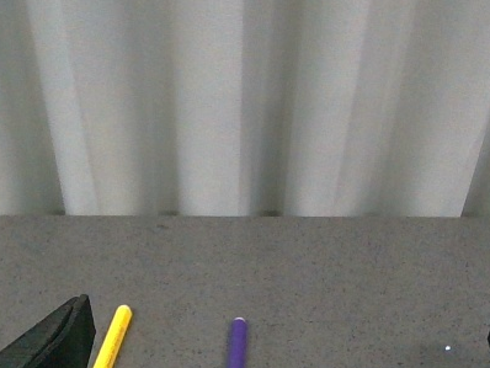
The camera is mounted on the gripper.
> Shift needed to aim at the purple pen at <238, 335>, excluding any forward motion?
Left 0.012 m and down 0.253 m
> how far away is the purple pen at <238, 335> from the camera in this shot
About 0.452 m
